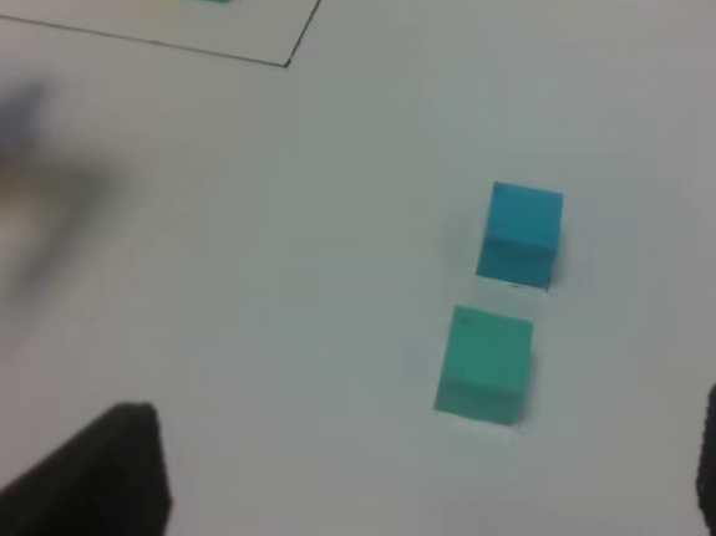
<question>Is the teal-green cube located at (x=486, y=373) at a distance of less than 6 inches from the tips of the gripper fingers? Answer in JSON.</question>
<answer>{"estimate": false}</answer>
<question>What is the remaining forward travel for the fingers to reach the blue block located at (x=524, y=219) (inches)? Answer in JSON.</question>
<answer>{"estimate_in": 11}</answer>
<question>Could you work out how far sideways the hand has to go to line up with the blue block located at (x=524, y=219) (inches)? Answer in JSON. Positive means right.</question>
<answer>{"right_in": 3}</answer>
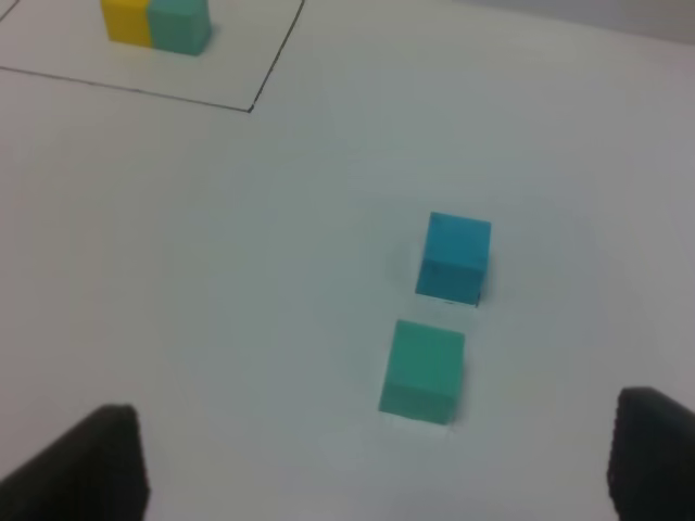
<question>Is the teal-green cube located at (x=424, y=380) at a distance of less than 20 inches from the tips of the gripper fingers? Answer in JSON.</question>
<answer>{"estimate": true}</answer>
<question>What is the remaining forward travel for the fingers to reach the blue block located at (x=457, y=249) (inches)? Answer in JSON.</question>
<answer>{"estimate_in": 11}</answer>
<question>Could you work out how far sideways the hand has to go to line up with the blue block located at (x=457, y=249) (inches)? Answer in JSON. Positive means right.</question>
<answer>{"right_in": 3}</answer>
